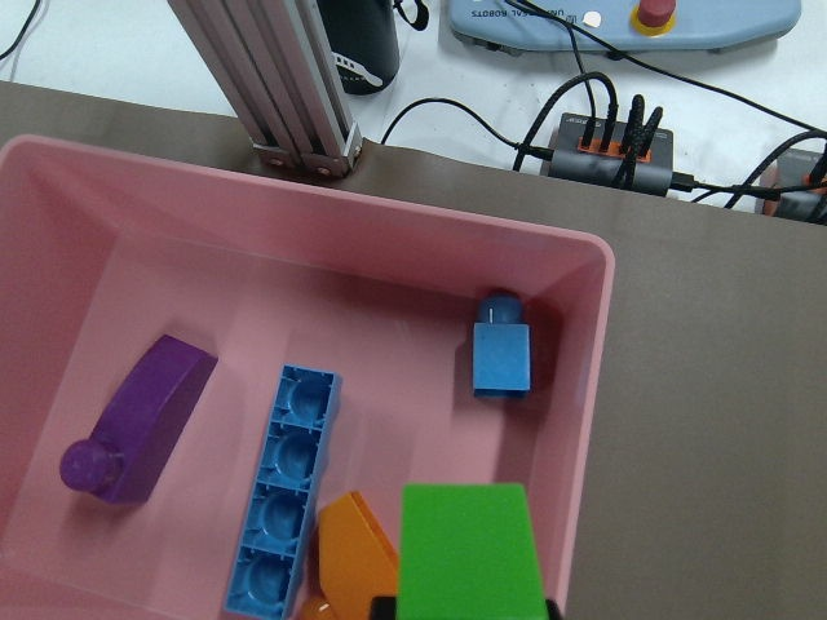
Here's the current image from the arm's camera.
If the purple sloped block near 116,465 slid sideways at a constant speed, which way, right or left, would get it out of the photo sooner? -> Left
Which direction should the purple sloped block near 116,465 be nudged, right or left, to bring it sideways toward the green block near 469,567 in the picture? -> Right
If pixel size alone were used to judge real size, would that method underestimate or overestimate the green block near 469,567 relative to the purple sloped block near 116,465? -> Overestimate
